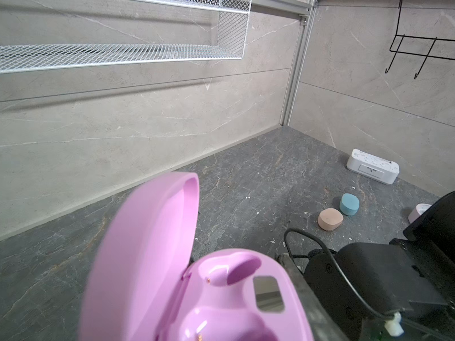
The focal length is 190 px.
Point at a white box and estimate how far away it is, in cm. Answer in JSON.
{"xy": [364, 164], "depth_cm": 61.9}
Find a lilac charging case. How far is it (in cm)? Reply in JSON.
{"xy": [205, 300], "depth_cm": 5.9}
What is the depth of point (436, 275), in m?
0.132
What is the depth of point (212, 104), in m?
0.604
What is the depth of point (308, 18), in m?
0.727
